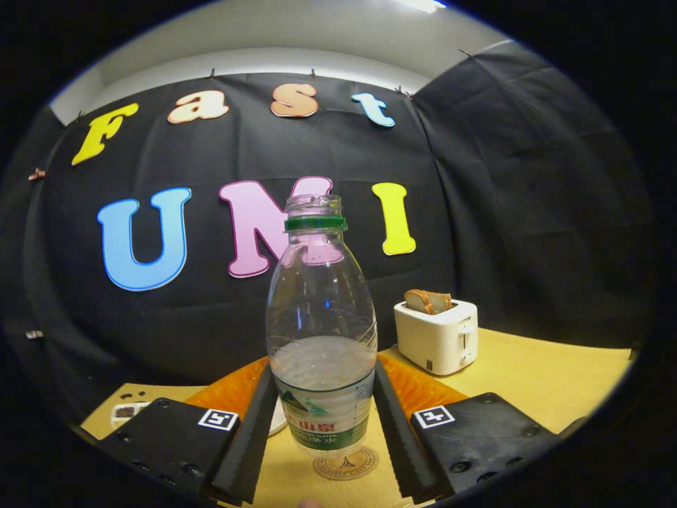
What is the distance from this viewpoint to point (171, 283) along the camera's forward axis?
48.8 centimetres

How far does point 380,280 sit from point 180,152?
81.2cm

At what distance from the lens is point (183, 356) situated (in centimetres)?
47.0

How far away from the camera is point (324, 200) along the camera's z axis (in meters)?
0.108

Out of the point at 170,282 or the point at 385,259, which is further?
the point at 385,259

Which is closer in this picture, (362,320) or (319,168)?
(362,320)

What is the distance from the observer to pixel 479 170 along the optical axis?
33.08 inches

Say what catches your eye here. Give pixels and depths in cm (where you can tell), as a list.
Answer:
- bottle (321, 331): 9.8 cm
- round coaster (347, 463)
- white toaster (436, 336): 39.2 cm
- yellow table (540, 381)
- small white dish (128, 410)

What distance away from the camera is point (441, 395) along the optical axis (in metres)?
0.081

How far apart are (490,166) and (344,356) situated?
108.6cm

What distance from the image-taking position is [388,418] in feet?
0.245

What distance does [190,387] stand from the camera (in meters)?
0.435

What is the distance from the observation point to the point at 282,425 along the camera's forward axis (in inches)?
10.88

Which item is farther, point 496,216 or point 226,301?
point 496,216

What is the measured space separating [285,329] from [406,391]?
6.9 centimetres

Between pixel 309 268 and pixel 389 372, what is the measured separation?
8.2 centimetres

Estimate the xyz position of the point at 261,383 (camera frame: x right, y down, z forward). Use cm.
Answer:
(-4.0, 7.7, 9.8)

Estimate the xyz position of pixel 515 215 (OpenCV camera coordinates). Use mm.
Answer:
(724, -189, 732)
